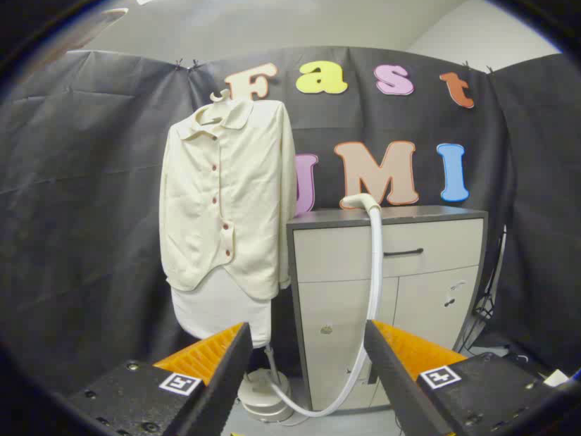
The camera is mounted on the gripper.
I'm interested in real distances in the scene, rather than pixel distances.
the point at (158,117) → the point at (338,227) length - 91 centimeters
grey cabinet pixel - (392,246)
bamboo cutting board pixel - Not in the image
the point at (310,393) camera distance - 59 centimeters
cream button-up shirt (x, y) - (227,195)
